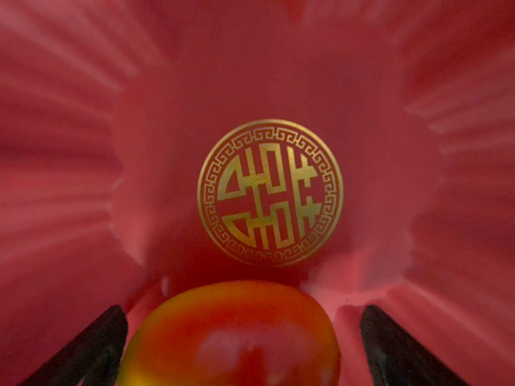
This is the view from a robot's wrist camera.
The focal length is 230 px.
Q1. how far forward must the claw go to be level with the red flower-shaped dish at pixel (66,164)
A1. 2.2 cm

Q2. Does the red flower-shaped dish at pixel (66,164) appear on the left or right relative to the tool tip?
A2. Left

Q3. Is the yellow-red mango fruit at pixel (231,342) inside 5 cm of the manipulator's finger tips? Write 1 for yes and 0 for no.
A3. 1

